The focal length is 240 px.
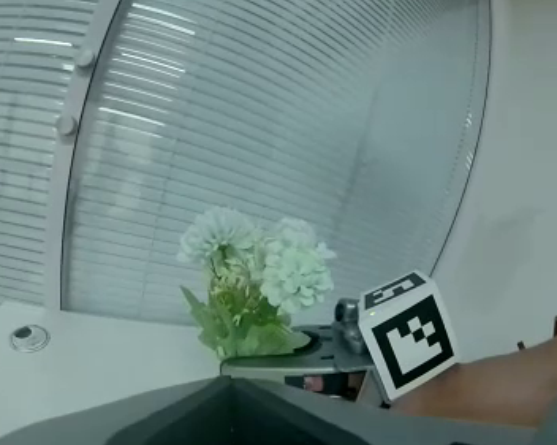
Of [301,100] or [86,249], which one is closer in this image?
[86,249]

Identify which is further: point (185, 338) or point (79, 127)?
point (185, 338)

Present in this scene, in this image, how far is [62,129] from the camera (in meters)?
0.264

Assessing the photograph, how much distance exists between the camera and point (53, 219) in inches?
11.19

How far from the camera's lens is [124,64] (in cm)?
31.2

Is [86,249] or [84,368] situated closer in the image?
[84,368]

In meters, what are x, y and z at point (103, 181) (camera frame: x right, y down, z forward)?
(-0.287, -0.080, 0.336)

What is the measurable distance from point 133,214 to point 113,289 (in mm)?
155

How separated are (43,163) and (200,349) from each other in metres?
0.427

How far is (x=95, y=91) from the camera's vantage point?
0.299m

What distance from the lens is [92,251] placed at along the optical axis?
0.345m

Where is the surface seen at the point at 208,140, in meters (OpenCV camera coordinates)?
(-0.119, -0.148, 0.404)

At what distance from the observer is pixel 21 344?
0.652ft

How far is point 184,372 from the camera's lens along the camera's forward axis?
315 millimetres

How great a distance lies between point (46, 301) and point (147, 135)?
360 millimetres

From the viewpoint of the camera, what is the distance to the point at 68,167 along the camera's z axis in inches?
11.18

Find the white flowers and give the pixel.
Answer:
(252,274)

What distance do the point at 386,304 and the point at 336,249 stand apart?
1.406 feet
